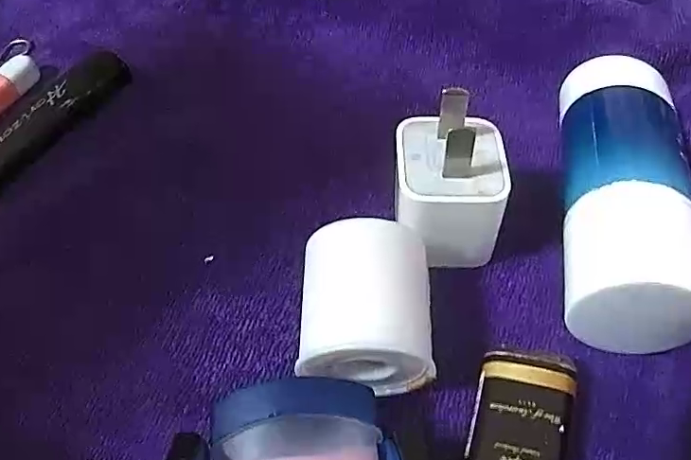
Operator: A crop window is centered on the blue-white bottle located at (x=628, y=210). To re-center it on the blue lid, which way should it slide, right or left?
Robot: Left.
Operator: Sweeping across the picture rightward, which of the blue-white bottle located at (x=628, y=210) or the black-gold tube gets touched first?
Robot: The black-gold tube.
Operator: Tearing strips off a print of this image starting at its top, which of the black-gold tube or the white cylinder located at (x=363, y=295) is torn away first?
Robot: The white cylinder.
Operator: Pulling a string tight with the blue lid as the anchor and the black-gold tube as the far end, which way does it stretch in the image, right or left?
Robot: Right.
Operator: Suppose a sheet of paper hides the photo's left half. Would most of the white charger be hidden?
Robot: No.
